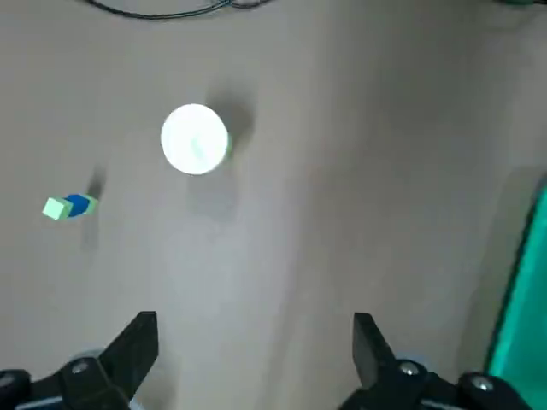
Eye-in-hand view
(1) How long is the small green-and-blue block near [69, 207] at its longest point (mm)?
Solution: 74
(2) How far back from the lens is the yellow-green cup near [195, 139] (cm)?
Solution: 36.6
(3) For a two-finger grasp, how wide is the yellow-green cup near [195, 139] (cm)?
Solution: 7.6
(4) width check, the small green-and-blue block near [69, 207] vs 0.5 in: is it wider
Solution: Yep.
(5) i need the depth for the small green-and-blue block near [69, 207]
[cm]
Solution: 41.3
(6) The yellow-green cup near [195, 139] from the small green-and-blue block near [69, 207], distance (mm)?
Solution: 192
